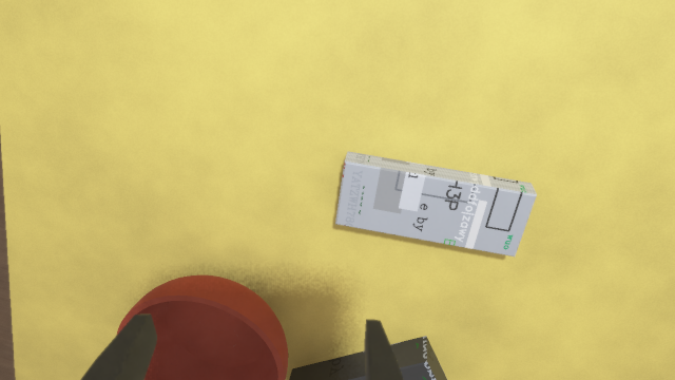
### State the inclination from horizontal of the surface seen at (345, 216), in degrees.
0

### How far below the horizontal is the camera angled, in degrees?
62

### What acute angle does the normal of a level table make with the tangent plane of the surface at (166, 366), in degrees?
22

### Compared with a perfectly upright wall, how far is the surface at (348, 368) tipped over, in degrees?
0

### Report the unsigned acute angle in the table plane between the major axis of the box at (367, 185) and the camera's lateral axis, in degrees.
7

